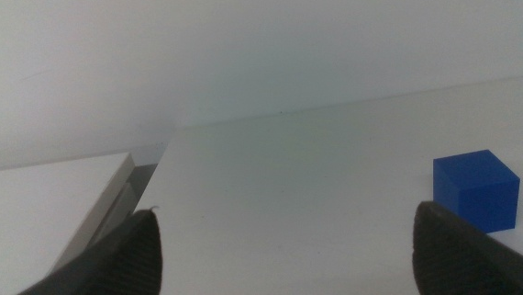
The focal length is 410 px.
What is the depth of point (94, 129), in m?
0.659
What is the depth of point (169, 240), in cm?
42.1
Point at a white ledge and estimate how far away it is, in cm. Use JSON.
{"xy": [62, 193], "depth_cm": 53.8}
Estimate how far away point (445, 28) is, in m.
0.588
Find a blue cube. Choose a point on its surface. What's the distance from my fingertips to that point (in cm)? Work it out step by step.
Where the fingertips would meet: pixel (290, 231), depth: about 11.9 cm
Blue cube: pixel (476, 189), depth: about 33.4 cm
Ahead = object depth - fingertip depth = 33.4 - 11.9 = 21.5 cm
Right of the fingertips: about 15.5 cm
Down from the fingertips: about 1.8 cm
Total distance = sqrt(ahead^2 + right^2 + down^2) = sqrt(21.5^2 + 15.5^2 + 1.8^2) = 26.6 cm
